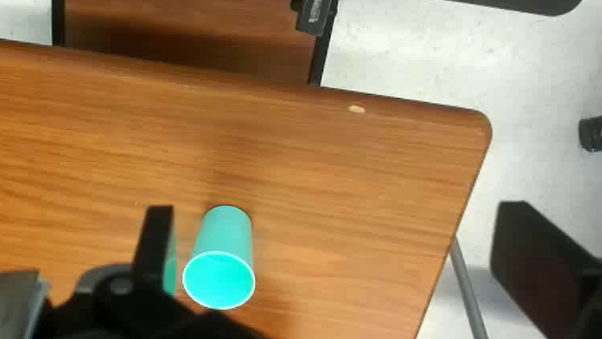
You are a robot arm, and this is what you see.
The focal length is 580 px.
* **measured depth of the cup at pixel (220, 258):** 40.1 centimetres
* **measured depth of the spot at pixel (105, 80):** 39.6 centimetres
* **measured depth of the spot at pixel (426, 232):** 45.5 centimetres
